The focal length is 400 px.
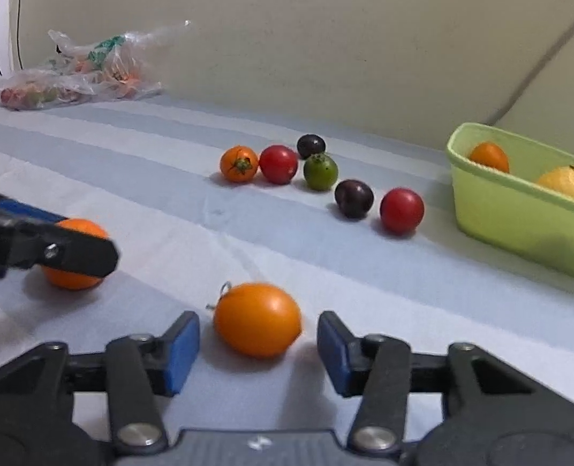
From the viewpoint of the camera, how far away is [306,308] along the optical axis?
183 mm

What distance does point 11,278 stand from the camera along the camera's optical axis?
0.178m

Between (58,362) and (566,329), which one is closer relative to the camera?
(58,362)

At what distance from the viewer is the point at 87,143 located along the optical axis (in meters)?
0.356

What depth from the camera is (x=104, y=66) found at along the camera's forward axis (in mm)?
508

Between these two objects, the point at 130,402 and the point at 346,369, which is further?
the point at 346,369

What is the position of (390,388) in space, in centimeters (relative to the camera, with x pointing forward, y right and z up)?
(7.4, 2.1, -3.1)

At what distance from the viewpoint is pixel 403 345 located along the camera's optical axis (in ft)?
0.311

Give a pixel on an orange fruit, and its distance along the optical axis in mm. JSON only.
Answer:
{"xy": [488, 156], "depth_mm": 313}

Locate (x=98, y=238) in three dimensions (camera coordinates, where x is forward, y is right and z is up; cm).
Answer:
(16.1, -8.3, -0.3)

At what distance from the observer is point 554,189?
21.8 centimetres

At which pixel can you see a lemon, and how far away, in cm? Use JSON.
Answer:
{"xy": [571, 185], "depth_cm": 21.0}

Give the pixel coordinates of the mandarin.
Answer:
(76,282)

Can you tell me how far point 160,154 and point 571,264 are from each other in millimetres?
339

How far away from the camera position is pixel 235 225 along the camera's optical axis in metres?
0.243

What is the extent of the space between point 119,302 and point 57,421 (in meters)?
0.130

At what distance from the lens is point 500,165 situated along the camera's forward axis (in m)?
0.312

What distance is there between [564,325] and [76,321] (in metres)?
0.251

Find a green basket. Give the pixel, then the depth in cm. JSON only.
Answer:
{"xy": [534, 215], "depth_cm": 21.2}

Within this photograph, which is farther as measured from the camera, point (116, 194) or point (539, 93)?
point (539, 93)

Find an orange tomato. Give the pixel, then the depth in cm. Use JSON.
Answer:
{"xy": [258, 319], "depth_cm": 13.1}

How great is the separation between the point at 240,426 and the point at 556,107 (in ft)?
1.502
